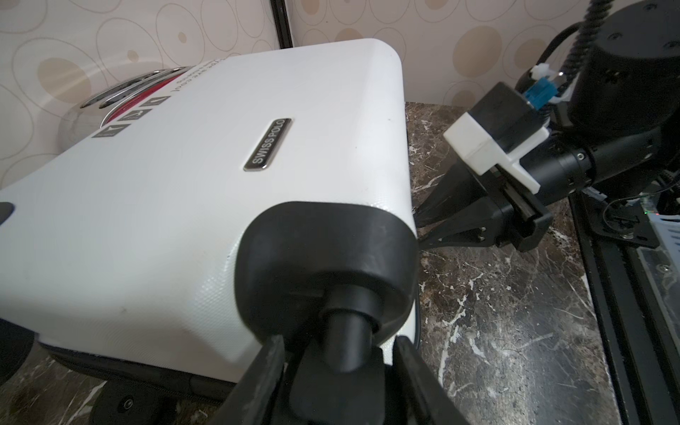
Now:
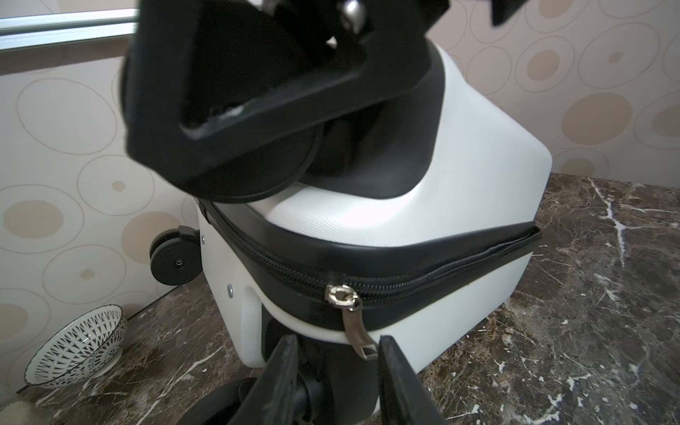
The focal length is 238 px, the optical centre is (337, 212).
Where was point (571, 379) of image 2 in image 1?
[471, 281]
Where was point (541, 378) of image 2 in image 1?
[451, 287]
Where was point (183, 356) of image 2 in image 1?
[73, 387]
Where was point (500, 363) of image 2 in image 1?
[422, 284]
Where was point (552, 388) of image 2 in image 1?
[459, 292]
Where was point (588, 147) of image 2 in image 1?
[471, 80]
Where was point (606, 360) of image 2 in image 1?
[491, 259]
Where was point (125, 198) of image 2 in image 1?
out of view
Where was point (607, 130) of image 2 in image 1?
[485, 63]
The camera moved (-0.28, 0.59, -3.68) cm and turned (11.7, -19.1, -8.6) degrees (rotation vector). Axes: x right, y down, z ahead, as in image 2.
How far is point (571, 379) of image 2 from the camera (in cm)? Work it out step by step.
In image 1: (471, 281)
Lens distortion: small, but non-square pixels can throw off triangulation
Estimated depth ≈ 25.2 cm
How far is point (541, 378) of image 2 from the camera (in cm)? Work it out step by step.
In image 1: (451, 287)
Lens distortion: small, but non-square pixels can throw off triangulation
Estimated depth ≈ 25.7 cm
